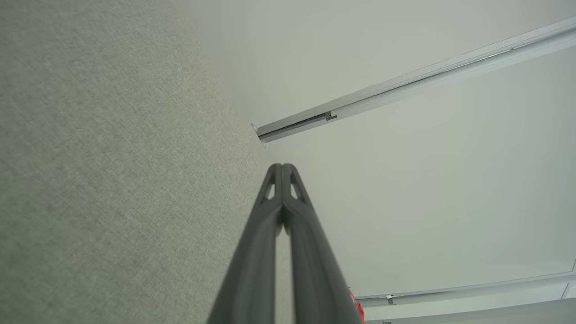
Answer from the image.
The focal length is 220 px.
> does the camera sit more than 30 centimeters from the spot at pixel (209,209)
no
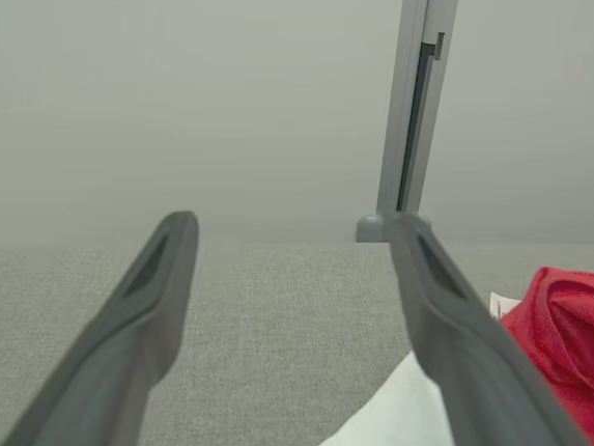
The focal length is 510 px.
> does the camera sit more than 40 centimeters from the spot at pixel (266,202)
yes
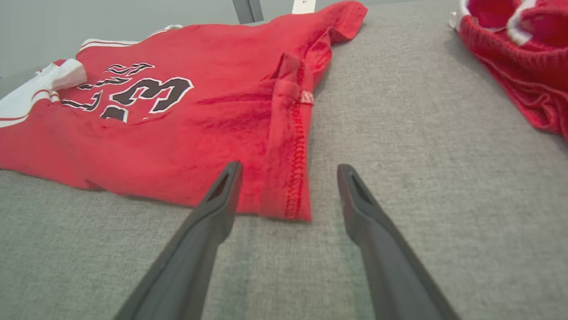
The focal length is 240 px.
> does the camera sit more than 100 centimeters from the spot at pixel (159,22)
no
